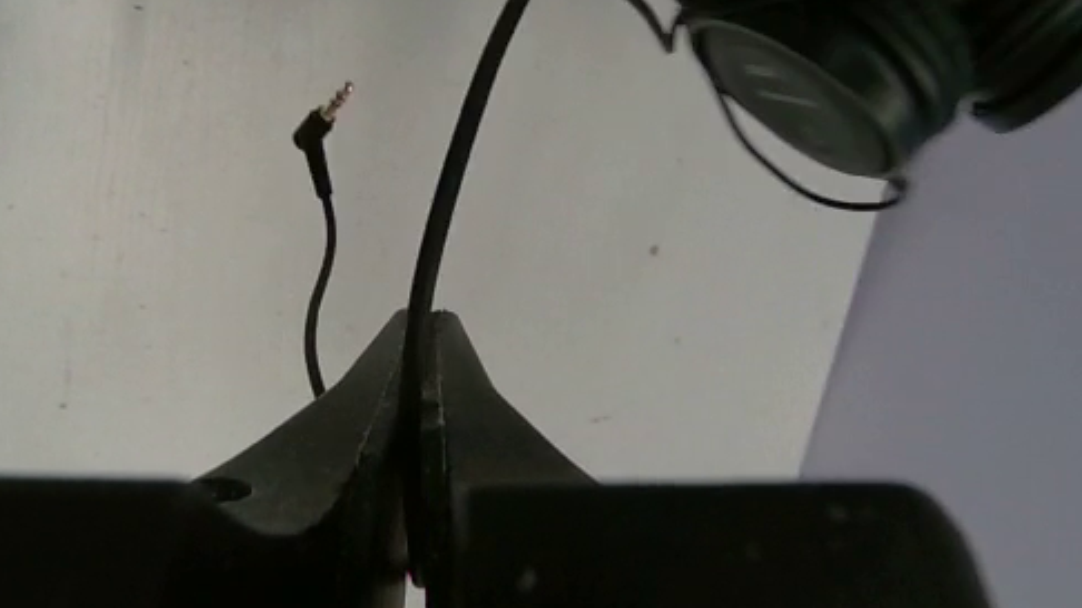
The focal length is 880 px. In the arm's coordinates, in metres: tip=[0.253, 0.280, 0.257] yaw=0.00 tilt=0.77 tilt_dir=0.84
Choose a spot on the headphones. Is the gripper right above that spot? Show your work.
Headphones: at (849, 38)
Spot straight below the gripper: (111, 92)
Error right in the image ~ 0.115 m
Error up in the image ~ 0.040 m
Image right, in the arm's axes = (cos(yaw), sin(yaw)) = (cos(0.00), sin(0.00)) = (1.000, 0.000)
Image up, in the arm's axes = (-sin(yaw), cos(yaw)) = (0.000, 1.000)
Move = error right * image right + error up * image up = 0.115 * (1.000, 0.000) + 0.040 * (0.000, 1.000) = (0.115, 0.040) m
New position = tip + move = (0.253, 0.280) + (0.115, 0.040) = (0.368, 0.320) m
Length of the move = sqrt(0.115**2 + 0.040**2) = 0.122 m
Lined up (within 0.02 m)? 0.122 >= 0.02, so no
